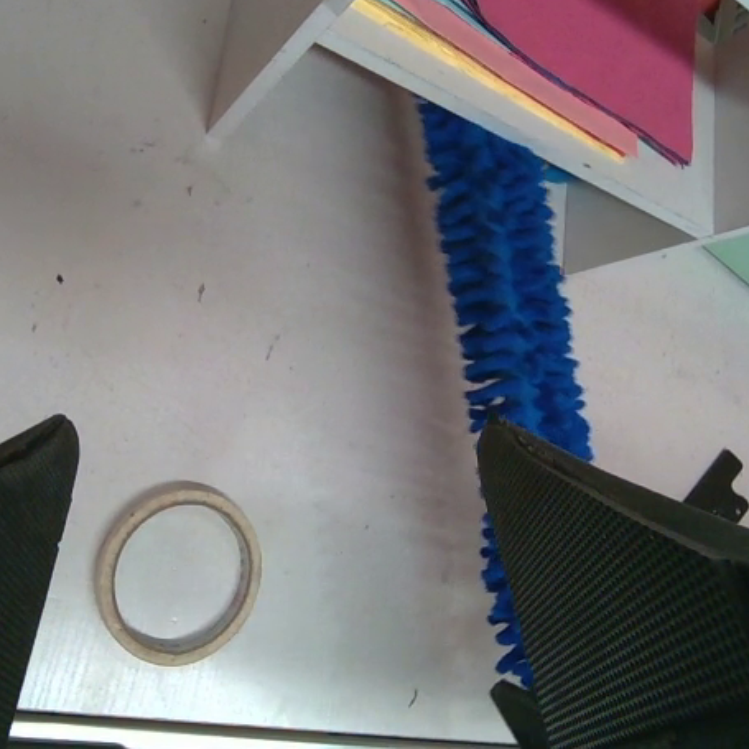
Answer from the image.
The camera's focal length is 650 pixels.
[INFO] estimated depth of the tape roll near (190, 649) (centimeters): 35
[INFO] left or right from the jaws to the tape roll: left
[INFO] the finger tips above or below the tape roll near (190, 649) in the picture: above
